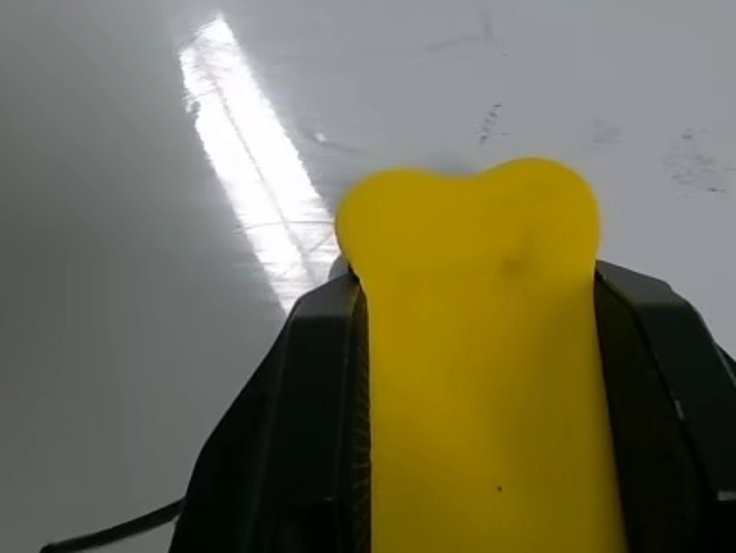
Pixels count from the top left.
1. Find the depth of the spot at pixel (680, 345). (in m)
0.074 meters.
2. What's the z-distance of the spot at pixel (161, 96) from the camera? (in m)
0.122 meters.
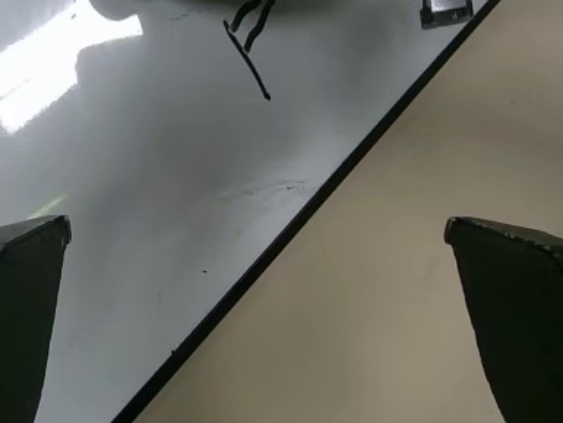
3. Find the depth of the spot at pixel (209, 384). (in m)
0.165 meters.
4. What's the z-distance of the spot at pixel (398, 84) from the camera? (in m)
0.202 meters.
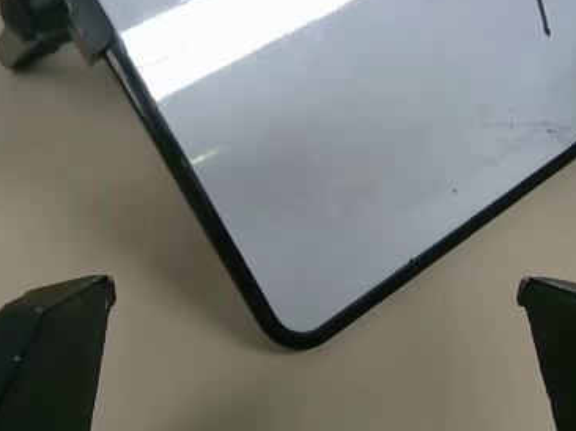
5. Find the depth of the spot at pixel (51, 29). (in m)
0.125 meters.
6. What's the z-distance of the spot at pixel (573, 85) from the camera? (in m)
0.177 meters.
